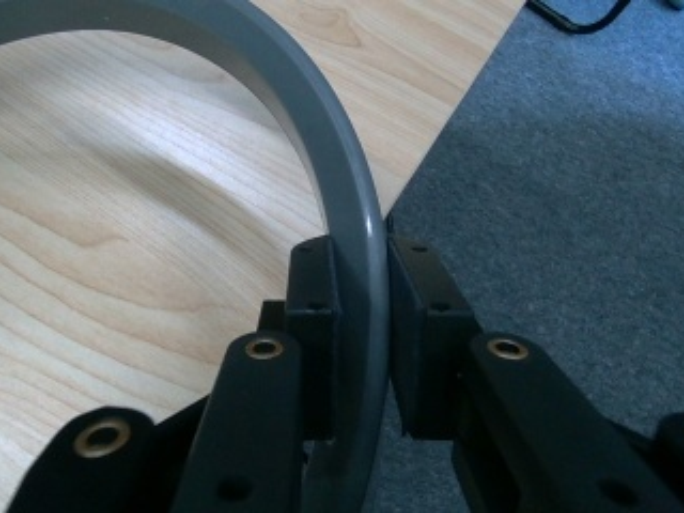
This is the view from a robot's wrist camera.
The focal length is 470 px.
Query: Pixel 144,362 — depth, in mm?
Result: 182
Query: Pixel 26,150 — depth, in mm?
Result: 205
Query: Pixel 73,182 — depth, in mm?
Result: 203
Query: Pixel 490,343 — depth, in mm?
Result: 75
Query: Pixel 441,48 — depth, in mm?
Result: 262
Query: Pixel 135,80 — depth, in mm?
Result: 227
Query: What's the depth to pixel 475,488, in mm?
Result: 72
